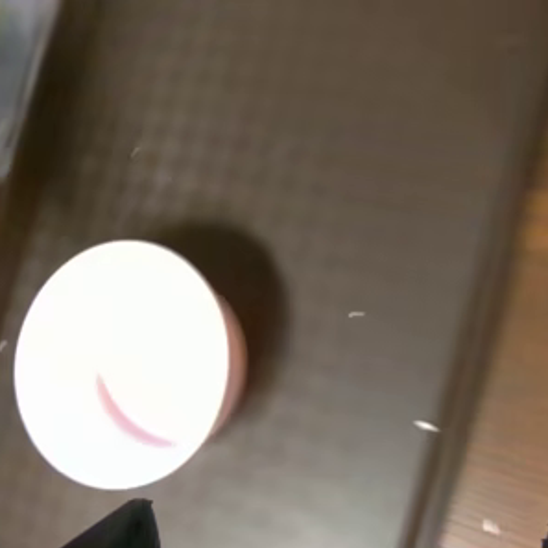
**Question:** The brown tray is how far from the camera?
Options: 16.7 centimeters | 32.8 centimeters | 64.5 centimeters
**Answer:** 32.8 centimeters

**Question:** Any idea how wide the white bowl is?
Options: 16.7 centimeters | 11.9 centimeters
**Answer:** 11.9 centimeters

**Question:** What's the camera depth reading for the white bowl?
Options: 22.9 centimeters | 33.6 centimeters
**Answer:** 33.6 centimeters

